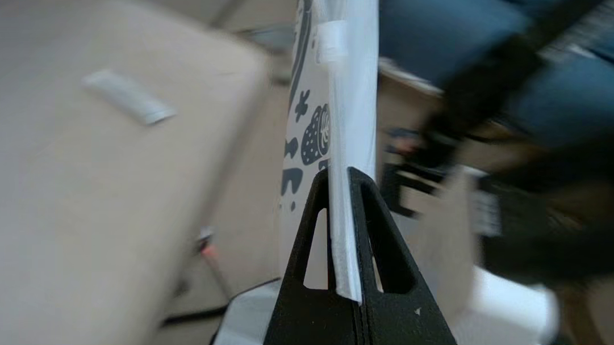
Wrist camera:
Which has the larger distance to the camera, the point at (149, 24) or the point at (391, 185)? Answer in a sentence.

That would be the point at (391, 185).

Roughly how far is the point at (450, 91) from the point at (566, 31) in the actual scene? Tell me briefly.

About 0.155 m.

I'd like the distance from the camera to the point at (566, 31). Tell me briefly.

Looks like 0.474 m.

